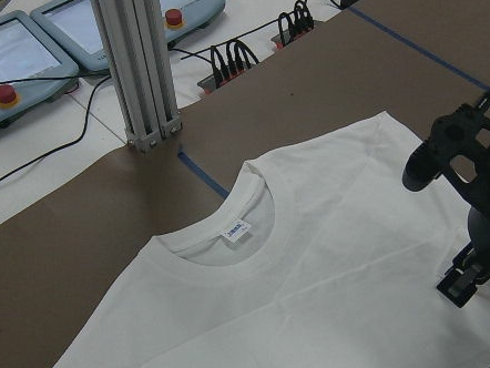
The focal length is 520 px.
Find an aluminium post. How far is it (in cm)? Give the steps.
Location: (136, 61)
Opposite edges: (109, 62), (167, 51)
Apparent size = sqrt((167 - 109)^2 + (62 - 51)^2) = 59 px
Actual size: about 6.3 cm
Distance from the camera = focal length * actual size / apparent size = 520 * 6.3 / 59 = 55.5 cm
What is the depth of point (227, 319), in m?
0.53
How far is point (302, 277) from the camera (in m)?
0.56
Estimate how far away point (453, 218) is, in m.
0.60
